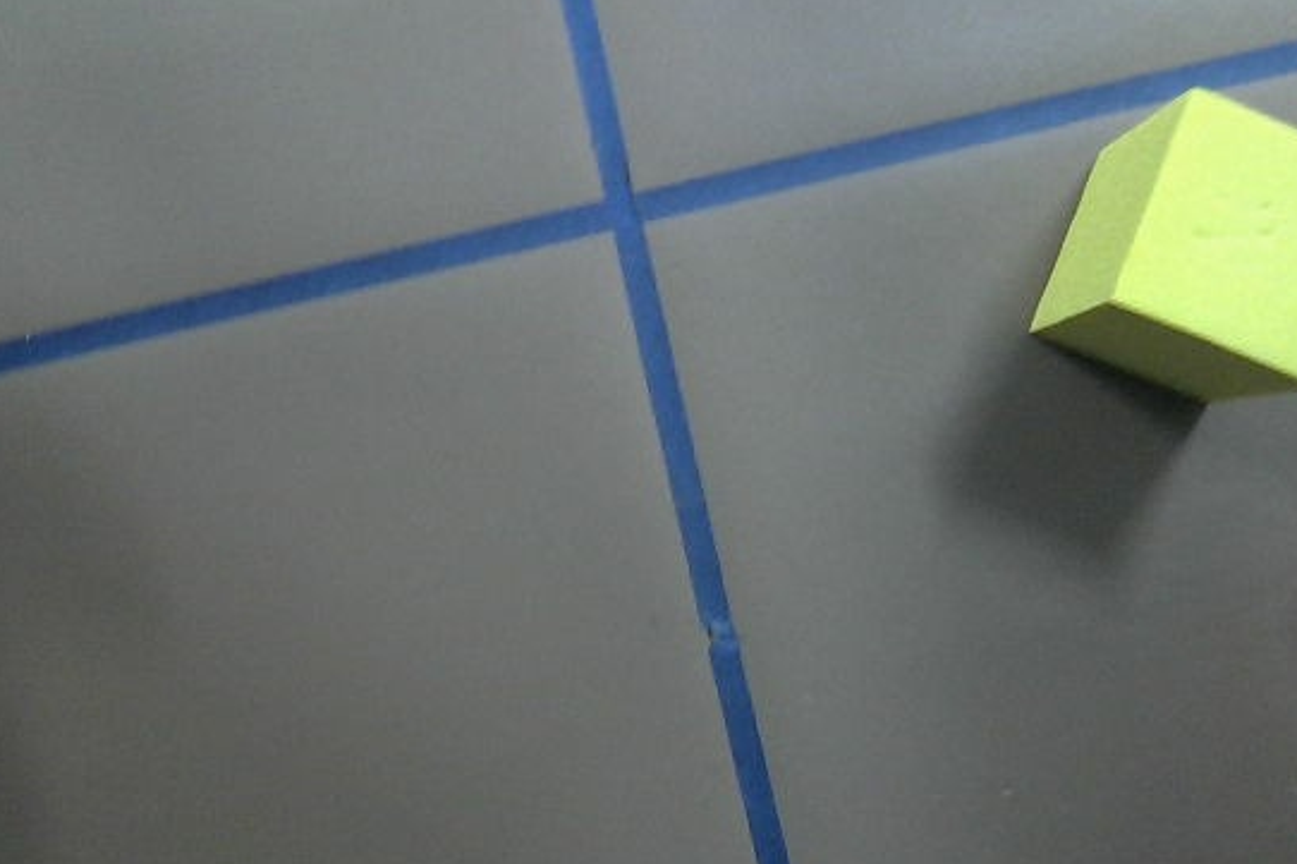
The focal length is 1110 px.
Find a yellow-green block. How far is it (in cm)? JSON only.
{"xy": [1224, 250], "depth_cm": 28.9}
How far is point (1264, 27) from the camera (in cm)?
34.8
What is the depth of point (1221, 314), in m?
0.289
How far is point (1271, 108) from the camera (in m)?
0.348
